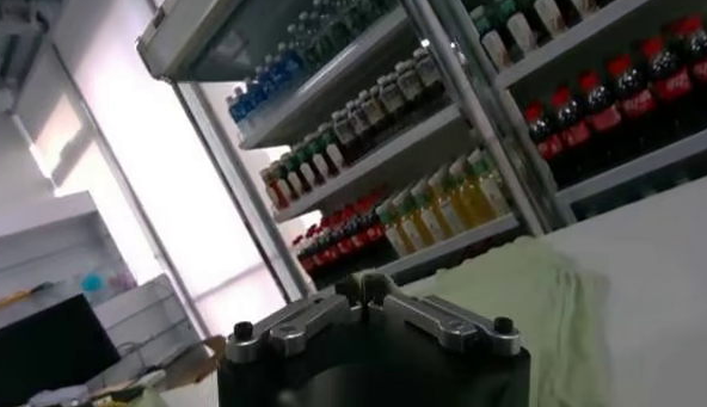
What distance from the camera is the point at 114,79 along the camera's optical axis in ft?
9.579

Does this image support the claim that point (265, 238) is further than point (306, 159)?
Yes

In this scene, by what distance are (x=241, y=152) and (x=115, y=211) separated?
5.445 feet

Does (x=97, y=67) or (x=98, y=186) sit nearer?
(x=97, y=67)

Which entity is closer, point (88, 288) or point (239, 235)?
point (239, 235)

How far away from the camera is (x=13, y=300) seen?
2934 millimetres

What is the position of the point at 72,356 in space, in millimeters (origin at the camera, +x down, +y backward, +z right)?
(596, -1524, -1097)

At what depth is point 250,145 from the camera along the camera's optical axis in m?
1.684

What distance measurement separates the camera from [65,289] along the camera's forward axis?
305.9 cm

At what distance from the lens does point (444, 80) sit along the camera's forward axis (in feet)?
3.382

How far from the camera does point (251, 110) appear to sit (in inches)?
64.21

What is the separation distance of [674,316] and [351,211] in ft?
4.092

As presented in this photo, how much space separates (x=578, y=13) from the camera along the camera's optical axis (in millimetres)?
993

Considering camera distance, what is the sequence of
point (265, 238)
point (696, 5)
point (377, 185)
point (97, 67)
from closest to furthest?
point (696, 5) → point (377, 185) → point (265, 238) → point (97, 67)

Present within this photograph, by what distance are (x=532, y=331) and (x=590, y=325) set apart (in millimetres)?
54

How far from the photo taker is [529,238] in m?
0.610

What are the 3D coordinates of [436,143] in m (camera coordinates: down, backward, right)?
(-0.230, -1.526, 0.319)

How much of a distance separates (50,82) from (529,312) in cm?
416.1

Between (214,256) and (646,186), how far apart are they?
8.592 ft

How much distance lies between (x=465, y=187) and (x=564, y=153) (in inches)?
11.13

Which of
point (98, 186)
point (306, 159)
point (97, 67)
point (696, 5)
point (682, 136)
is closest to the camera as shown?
point (682, 136)

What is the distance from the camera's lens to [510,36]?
3.526 feet

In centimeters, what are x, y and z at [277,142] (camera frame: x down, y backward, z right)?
(-27.9, -181.5, -34.9)
